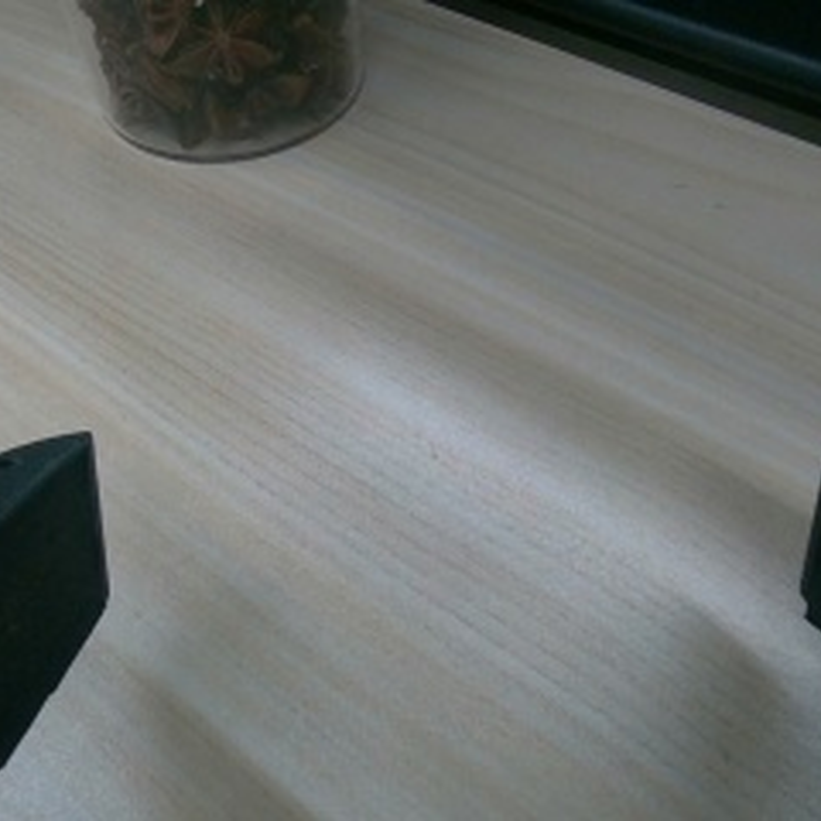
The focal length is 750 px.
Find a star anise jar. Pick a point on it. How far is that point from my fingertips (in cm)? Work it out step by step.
Where the fingertips would meet: at (444, 453), depth ≈ 11.2 cm
Star anise jar: at (227, 73), depth ≈ 15.3 cm
Forward = object depth - fingertip depth = 15.3 - 11.2 = 4.1 cm
Right of the fingertips ≈ -4.1 cm
Down from the fingertips ≈ -7.6 cm
Straight-line distance = √(forward² + right² + down²) = √(4.1² + (-4.1)² + (-7.6)²) = 9.6 cm
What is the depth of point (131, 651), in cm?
10.6
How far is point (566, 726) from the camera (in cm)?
9.9
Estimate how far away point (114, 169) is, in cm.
16.6
